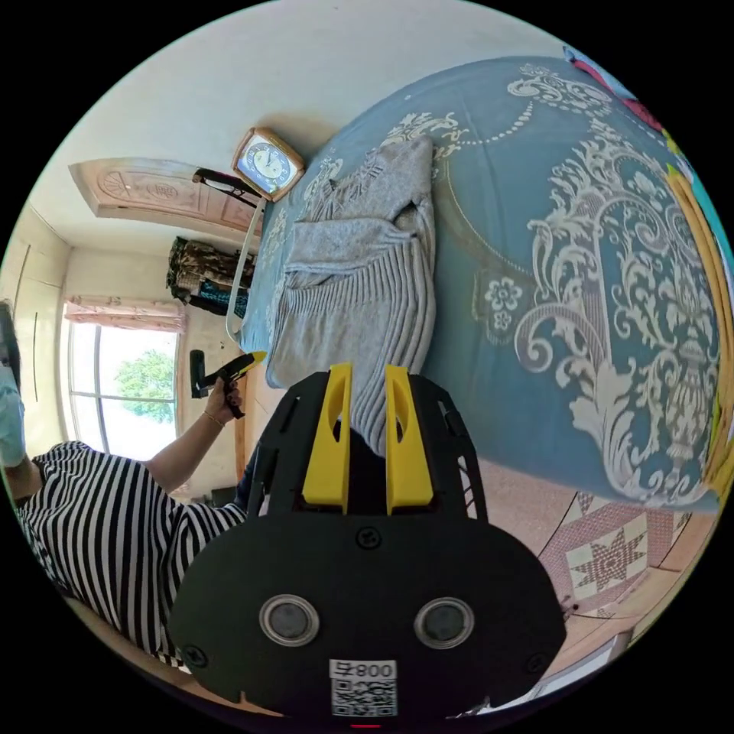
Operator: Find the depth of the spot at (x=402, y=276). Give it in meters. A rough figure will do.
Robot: The camera is 0.27 meters from the spot at (x=402, y=276).
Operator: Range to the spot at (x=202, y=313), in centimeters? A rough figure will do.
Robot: 233 centimeters from the camera.
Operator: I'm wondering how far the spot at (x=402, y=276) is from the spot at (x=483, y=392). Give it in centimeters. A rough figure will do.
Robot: They're about 18 centimeters apart.
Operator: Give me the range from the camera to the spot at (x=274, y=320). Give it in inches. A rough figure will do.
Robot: Around 26 inches.
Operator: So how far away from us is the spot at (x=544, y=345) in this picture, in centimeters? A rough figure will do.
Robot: 16 centimeters.
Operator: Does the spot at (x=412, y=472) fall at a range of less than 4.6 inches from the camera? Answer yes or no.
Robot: Yes
